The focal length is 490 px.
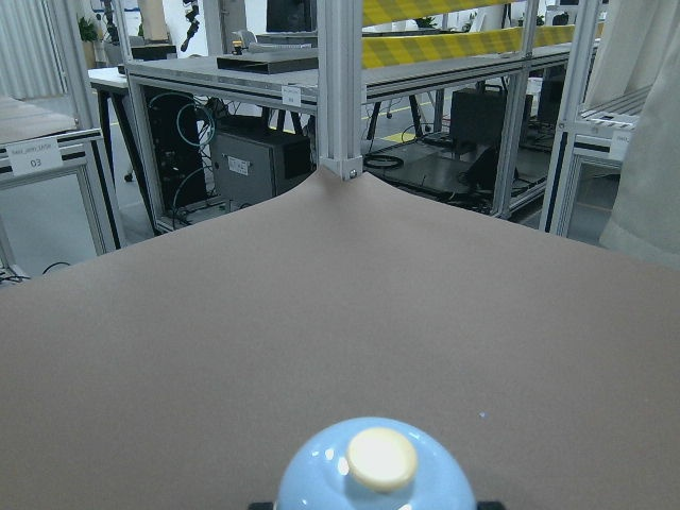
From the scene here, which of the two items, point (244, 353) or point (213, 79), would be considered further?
point (213, 79)

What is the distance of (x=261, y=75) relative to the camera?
1.596 meters

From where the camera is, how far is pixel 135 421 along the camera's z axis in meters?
0.230

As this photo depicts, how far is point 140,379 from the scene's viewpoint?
0.257m

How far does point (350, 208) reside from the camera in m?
0.460

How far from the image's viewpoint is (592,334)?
28.4 cm

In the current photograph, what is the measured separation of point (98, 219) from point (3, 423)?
832mm

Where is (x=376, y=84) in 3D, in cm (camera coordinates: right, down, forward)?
(10.7, -50.2, 143.5)

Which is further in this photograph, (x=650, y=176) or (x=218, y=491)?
(x=650, y=176)

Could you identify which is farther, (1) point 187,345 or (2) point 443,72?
(2) point 443,72

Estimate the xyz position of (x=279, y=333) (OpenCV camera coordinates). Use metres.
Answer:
(-0.036, 0.045, 0.292)

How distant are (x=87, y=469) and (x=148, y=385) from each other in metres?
0.052

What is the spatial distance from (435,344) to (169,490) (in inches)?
6.02

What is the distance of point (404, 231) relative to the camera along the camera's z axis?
418 millimetres

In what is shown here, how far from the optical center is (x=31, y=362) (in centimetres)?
27.0

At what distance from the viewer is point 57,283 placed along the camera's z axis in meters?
0.348

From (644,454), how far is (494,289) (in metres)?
0.141
